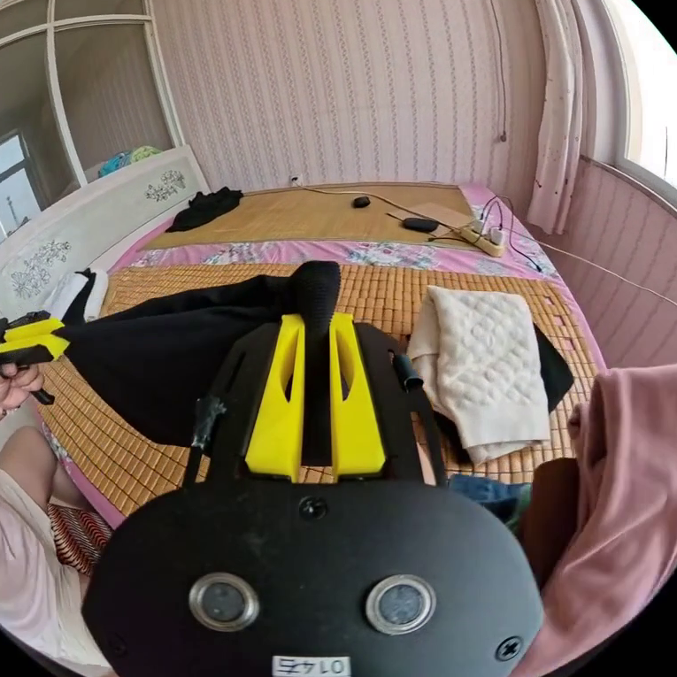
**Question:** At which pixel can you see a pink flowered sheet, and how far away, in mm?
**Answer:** column 313, row 252, 859mm

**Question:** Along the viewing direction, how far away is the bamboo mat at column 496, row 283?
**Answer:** From the viewpoint of this photo, the bamboo mat at column 496, row 283 is 655mm away.

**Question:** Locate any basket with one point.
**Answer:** I'd need a view that shows the basket, and this one doesn't.

